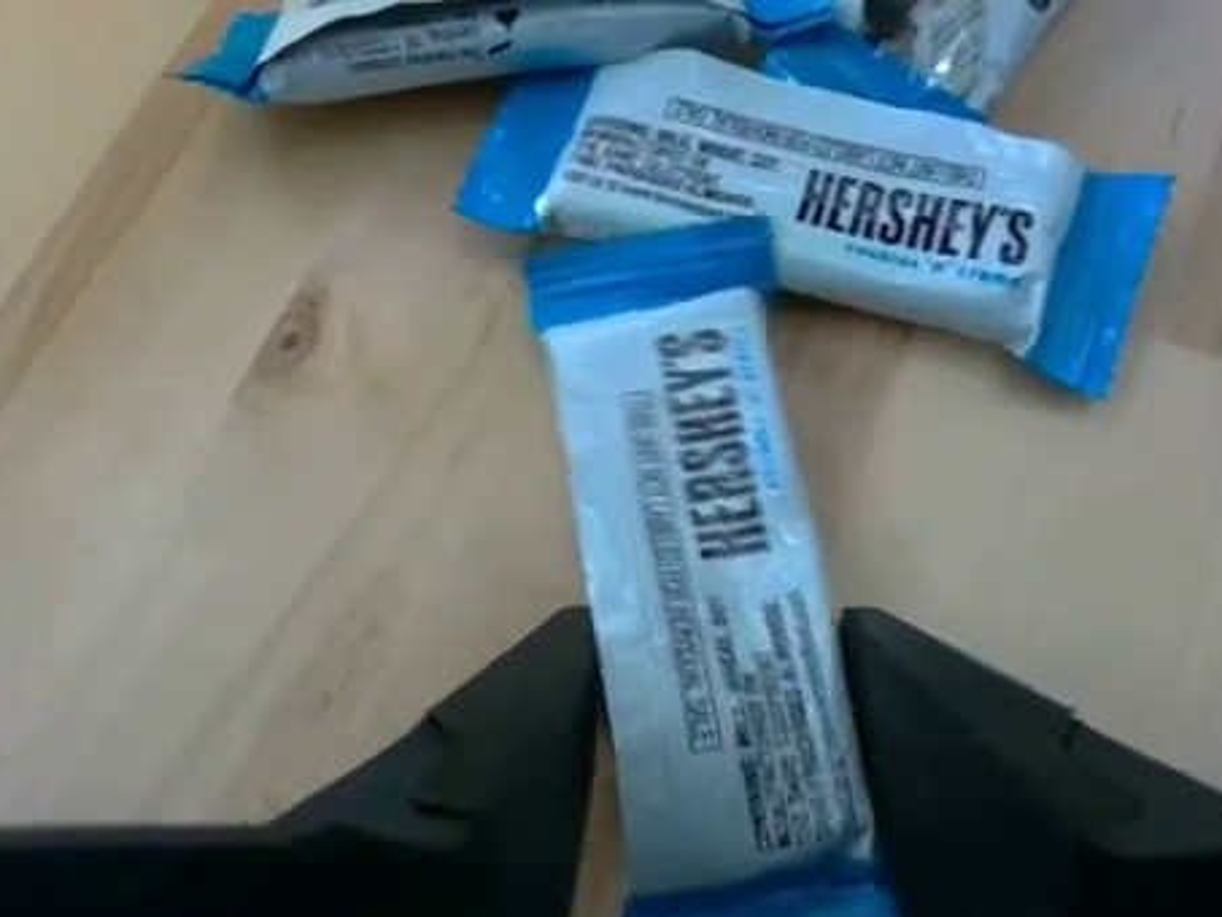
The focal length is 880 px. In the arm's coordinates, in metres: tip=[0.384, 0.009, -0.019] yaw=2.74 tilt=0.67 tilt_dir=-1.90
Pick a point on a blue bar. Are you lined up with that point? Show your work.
Blue bar: pixel (702, 583)
Where the gripper would land, going straight down: (725, 645)
Offset right in the picture ~ -0.002 m
Offset up in the picture ~ 0.004 m
Picture right, in the arm's axes = (cos(yaw), sin(yaw)) = (cos(2.74), sin(2.74)) = (-0.920, 0.391)
Picture up, in the arm's axes = (-sin(yaw), cos(yaw)) = (-0.391, -0.920)
Move = offset right * picture right + offset up * picture up = -0.002 * (-0.920, 0.391) + 0.004 * (-0.391, -0.920) = (0.000, -0.004) m
Target = tip + move = (0.384, 0.009) + (0.000, -0.004) = (0.384, 0.005) m
Length of the move = sqrt(0.000**2 + (-0.004)**2) = 0.004 m
Lined up (within 0.02 m)? 0.004 < 0.02, so yes
